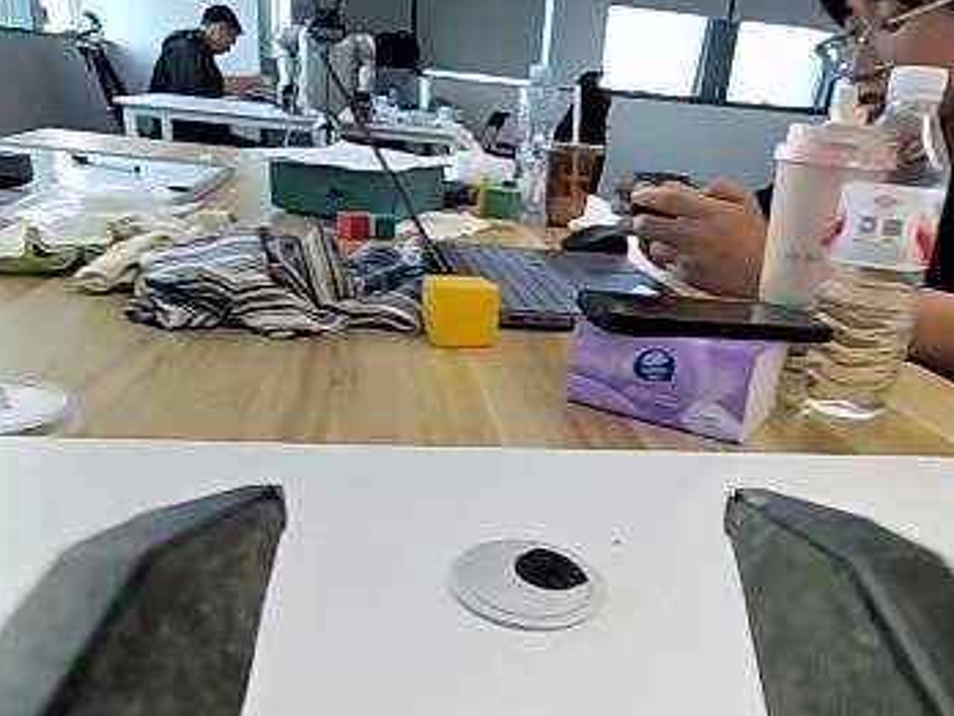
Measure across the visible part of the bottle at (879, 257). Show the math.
Real size ≈ 22.4 cm
Endpoints: (843, 414), (923, 67)
Size in pixels = √((923 − 843)² + (414 − 67)²) = 356 px
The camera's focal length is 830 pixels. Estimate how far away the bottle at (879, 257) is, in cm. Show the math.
Depth = focal length × real size / size in pixels = 830 × 22.4 / 356 = 52.2 cm
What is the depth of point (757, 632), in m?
0.090
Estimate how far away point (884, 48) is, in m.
0.799
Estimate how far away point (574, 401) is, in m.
0.561
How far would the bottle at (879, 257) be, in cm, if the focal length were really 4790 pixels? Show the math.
Depth = focal length × real size / size in pixels = 4790 × 22.4 / 356 = 301.4 cm
